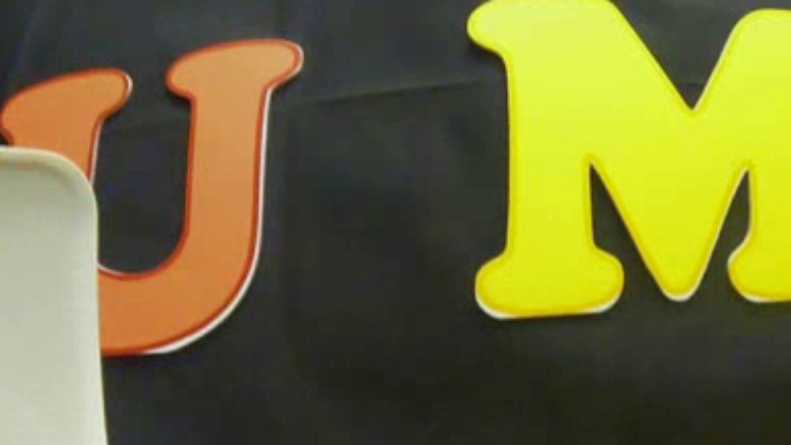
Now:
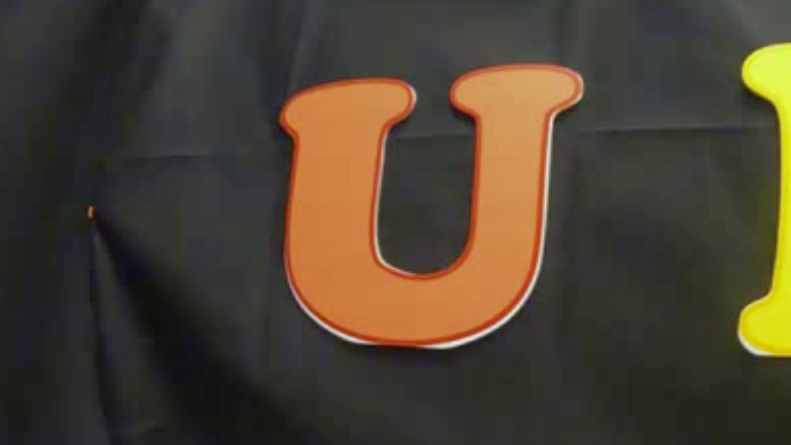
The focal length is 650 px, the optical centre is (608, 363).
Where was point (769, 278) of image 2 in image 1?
[504, 235]
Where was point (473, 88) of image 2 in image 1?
[189, 70]
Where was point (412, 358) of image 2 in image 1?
[137, 366]
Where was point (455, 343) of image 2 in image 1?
[179, 344]
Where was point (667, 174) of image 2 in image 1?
[388, 137]
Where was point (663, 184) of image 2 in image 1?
[384, 148]
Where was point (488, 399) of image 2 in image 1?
[221, 400]
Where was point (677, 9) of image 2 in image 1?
out of view
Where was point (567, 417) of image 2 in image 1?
[307, 412]
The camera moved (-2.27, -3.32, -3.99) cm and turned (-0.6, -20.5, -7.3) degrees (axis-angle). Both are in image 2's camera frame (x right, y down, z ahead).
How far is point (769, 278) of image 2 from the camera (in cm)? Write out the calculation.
Same point in image 1: (504, 235)
Lens distortion: too large to triangulate
Estimated depth ~ 50.3 cm
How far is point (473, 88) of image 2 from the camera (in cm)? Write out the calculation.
Same point in image 1: (189, 70)
Lens distortion: too large to triangulate
Estimated depth ~ 52.8 cm
